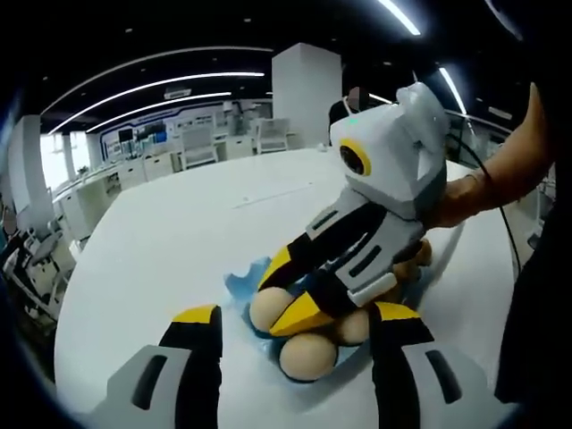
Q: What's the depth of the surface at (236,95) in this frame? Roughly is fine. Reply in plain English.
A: 5.51 m.
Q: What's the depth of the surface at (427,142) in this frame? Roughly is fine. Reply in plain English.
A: 0.08 m.
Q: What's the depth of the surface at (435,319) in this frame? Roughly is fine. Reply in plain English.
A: 0.15 m.
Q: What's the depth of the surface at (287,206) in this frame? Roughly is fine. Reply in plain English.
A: 0.43 m.
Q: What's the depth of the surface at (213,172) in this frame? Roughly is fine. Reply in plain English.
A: 0.77 m.
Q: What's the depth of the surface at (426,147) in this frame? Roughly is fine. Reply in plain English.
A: 0.08 m.
